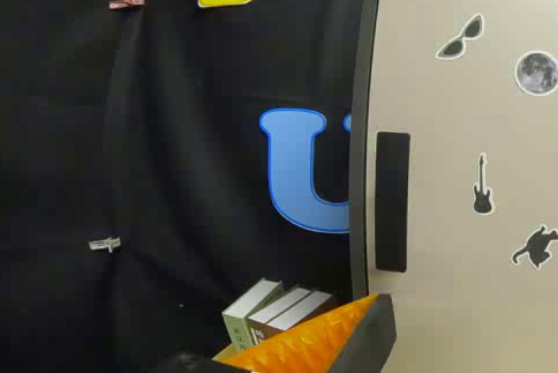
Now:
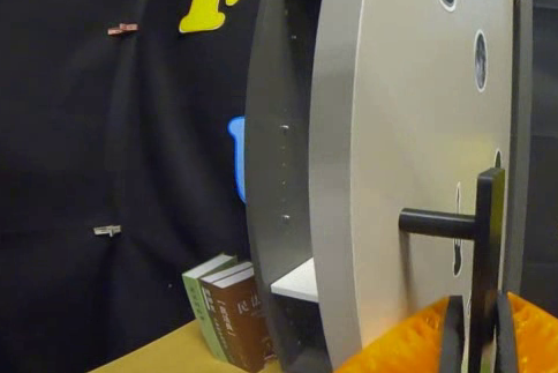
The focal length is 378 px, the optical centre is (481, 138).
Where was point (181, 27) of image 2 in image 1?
[200, 1]
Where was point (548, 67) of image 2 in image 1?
out of view
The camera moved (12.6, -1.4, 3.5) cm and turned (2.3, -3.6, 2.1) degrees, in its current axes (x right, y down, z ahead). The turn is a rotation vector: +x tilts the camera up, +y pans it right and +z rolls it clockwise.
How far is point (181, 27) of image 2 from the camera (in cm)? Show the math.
In image 1: (200, 1)
Lens distortion: too large to triangulate
Depth by eye ≈ 72.6 cm
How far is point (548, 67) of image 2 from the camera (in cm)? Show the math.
In image 1: out of view, so can't triangulate
Depth by eye ≈ 87.7 cm
